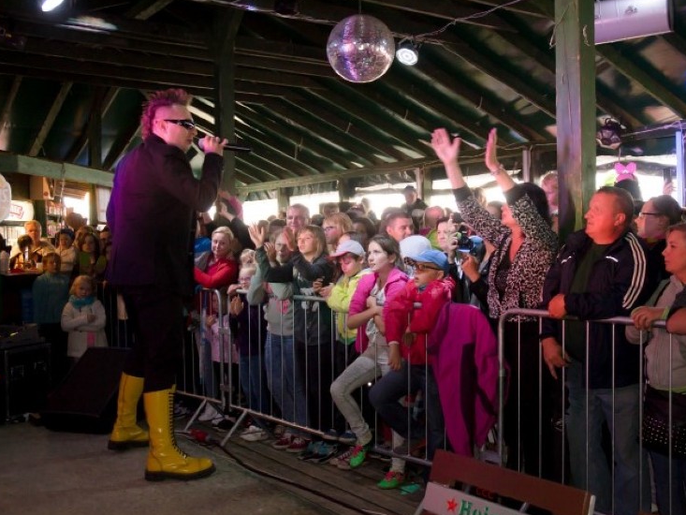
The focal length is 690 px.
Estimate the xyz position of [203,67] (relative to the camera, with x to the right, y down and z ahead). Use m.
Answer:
(-2.42, -3.29, 12.11)

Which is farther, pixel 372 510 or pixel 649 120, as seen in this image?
pixel 649 120

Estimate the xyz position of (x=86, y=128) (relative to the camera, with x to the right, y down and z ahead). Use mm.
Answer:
(-6250, -3138, 17073)

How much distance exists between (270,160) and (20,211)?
240 inches

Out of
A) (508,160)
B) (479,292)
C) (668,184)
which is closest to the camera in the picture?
(479,292)

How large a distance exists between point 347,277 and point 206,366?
1.98 m

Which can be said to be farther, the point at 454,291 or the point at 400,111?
the point at 400,111

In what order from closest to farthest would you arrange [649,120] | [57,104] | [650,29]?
[650,29] → [649,120] → [57,104]

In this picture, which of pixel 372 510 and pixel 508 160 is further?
pixel 508 160

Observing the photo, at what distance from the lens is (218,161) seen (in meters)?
4.30

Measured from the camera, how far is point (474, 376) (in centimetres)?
415

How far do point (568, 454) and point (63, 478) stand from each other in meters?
3.15

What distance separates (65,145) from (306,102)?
6.62m

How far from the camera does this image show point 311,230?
17.7ft

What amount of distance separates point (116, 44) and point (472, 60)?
517 cm

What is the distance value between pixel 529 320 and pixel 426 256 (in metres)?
0.77

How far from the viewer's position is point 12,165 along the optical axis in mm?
9919

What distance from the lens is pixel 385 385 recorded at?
4583mm

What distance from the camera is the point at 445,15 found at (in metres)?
8.69

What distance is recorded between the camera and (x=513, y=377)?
4.18 m

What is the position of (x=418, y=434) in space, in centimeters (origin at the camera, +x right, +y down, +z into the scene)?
(51, 118, 464)

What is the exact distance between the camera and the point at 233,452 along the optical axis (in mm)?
5278

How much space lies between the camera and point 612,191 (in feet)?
12.1
